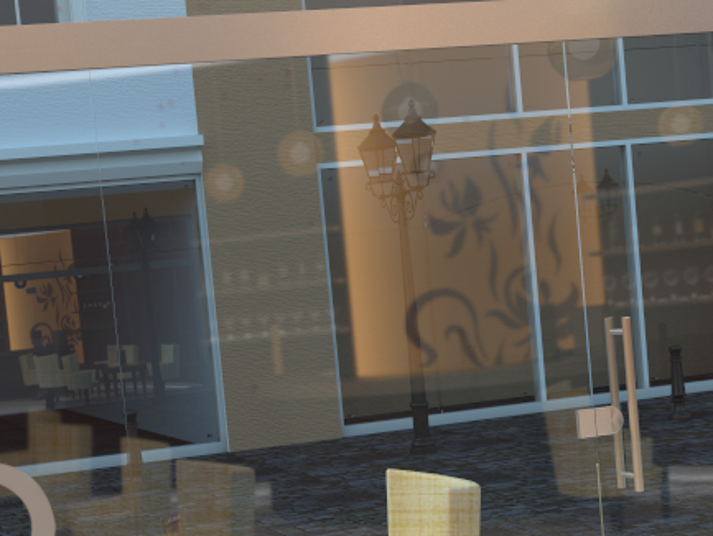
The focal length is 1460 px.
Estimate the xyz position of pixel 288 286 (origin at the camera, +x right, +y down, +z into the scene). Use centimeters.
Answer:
(-22, 6, 476)

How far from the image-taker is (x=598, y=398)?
5.14 metres

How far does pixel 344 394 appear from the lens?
4.81 m

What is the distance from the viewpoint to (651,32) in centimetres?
526

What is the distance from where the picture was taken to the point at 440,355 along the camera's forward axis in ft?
16.2

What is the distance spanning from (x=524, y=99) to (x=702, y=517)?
5.23 feet

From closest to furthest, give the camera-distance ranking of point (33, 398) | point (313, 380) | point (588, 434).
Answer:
point (33, 398) < point (313, 380) < point (588, 434)

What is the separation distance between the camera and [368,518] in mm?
4820

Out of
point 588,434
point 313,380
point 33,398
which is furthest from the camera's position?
point 588,434

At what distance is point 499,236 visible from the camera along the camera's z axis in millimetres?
5036

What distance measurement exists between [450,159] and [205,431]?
1.23 meters

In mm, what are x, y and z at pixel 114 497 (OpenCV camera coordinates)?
(-760, 719, 4517)

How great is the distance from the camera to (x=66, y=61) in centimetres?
452

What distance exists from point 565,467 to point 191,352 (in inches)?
54.6

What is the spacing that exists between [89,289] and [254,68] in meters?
0.89

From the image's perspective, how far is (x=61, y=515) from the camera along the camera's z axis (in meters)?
4.46

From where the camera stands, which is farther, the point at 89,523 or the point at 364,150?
the point at 364,150

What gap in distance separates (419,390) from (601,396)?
2.23 ft

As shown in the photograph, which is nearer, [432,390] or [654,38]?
[432,390]

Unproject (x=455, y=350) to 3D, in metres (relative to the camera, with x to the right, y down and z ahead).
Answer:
(0.33, 0.28, 4.96)

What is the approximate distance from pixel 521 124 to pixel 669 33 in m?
0.64

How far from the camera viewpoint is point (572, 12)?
16.9ft

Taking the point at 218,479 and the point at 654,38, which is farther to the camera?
the point at 654,38
